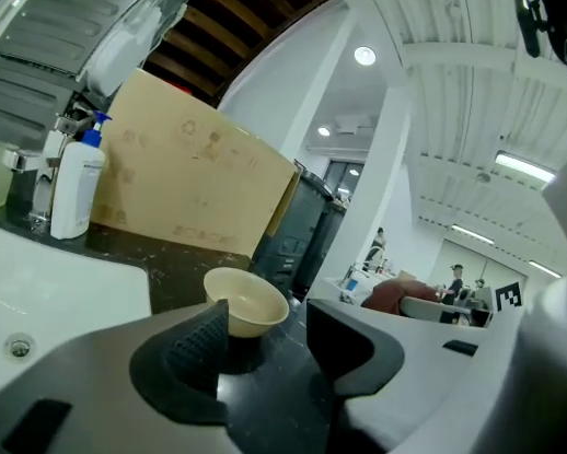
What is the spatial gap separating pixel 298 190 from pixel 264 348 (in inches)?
36.73

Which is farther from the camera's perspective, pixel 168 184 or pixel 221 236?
pixel 221 236

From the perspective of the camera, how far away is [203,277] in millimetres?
275

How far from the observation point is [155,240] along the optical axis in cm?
30.7

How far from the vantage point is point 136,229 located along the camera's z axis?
296 millimetres

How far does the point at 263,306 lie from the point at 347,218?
124.0cm

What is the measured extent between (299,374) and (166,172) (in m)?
0.426

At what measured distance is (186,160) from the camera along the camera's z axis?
1.030ft

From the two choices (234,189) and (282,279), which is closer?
(234,189)

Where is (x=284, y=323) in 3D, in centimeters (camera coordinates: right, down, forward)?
(0.3, 16.7, 26.4)

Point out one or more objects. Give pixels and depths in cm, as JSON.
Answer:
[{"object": "bowl", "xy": [253, 300], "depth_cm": 23.1}]

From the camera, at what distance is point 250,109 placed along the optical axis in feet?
3.471

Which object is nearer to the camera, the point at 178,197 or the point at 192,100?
the point at 192,100

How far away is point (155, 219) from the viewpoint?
322 mm

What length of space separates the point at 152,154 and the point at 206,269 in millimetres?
265

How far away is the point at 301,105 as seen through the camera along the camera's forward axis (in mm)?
692

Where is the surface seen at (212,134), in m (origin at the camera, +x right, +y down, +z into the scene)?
(-0.158, -0.212, 0.324)

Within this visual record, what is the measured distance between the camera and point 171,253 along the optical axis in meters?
0.293
